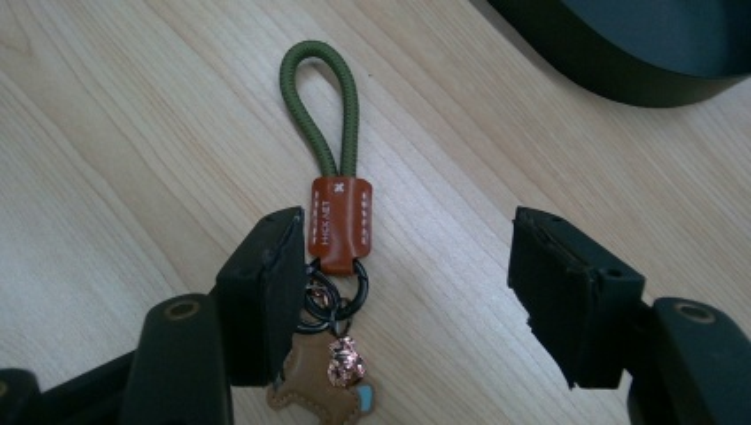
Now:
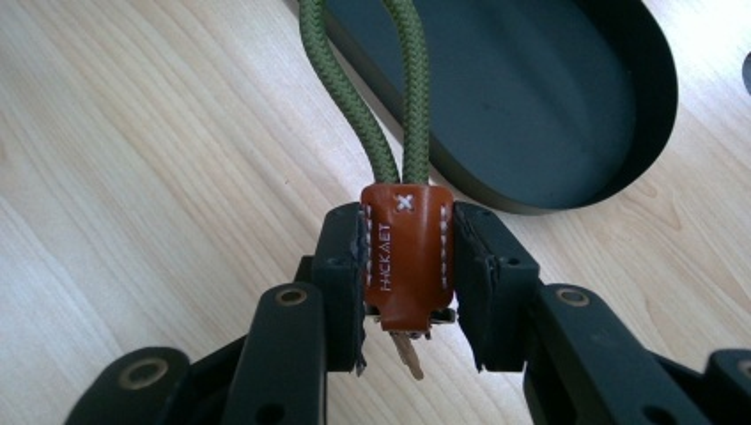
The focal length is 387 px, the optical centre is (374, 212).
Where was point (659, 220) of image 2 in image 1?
out of view
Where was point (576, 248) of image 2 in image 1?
[720, 144]
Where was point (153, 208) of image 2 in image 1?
[211, 108]
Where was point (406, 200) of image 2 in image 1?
moved
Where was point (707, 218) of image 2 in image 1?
out of view
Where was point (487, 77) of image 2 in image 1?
out of view
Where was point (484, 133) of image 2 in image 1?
[594, 16]
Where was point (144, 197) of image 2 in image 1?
[199, 96]
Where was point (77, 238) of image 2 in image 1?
[120, 145]
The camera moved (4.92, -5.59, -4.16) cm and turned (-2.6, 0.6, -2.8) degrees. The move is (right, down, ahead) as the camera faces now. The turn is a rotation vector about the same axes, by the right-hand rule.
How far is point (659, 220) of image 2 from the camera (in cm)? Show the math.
Match in image 1: out of view, so can't triangulate
Depth by eye ≈ 23.9 cm
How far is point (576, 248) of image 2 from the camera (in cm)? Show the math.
Match in image 1: (720, 144)
Lens distortion: small
Without the rotation = (720, 144) rotated by (2.6, -0.6, 2.8) degrees = (719, 143)
Shift in x = 719 − 576 = 143 px
Pixels from centre = 719 − 374 = 345 px
Depth = (focal length × move right − pixels from centre × move ahead) ÷ shift = (387 × 4.92 − 345 × (-4.16)) ÷ 143 = (1904.04 − (-1435.2)) ÷ 143 = 3339.24 ÷ 143 = 23.4 cm
